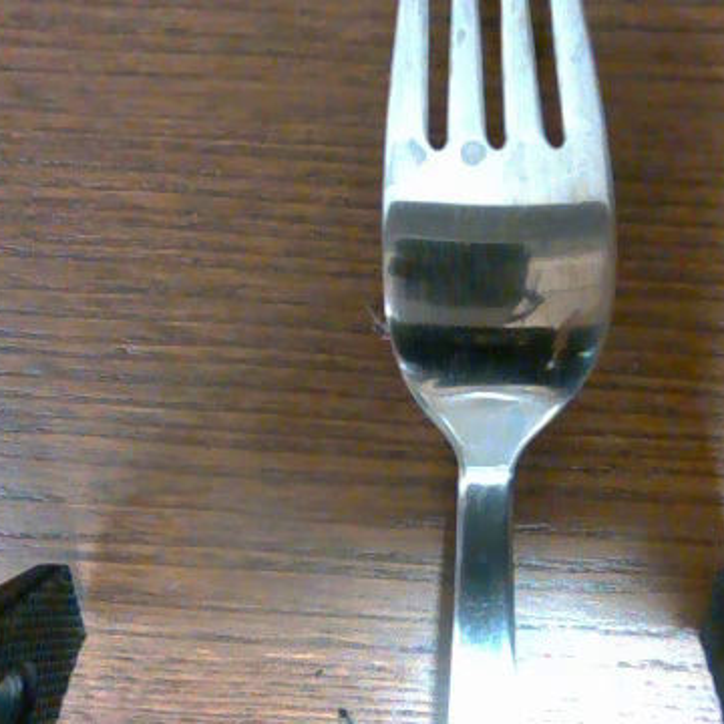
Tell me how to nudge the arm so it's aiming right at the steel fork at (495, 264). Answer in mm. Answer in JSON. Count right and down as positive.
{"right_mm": 14, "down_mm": -49}

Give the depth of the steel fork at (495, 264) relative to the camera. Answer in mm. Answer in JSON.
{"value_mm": 80}

